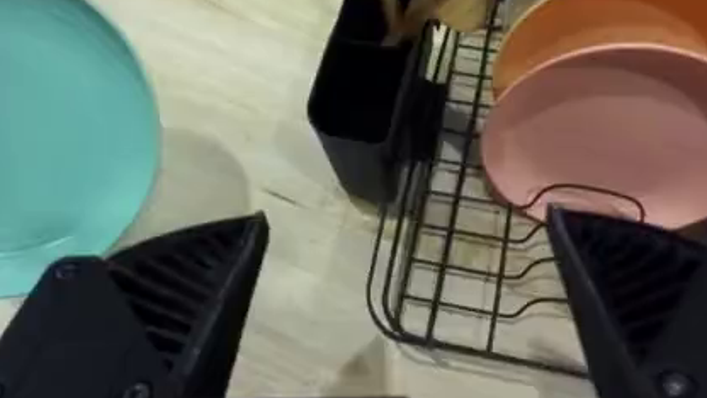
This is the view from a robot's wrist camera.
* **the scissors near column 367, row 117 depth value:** can't see any scissors
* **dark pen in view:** no
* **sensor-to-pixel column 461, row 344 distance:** 0.436 metres
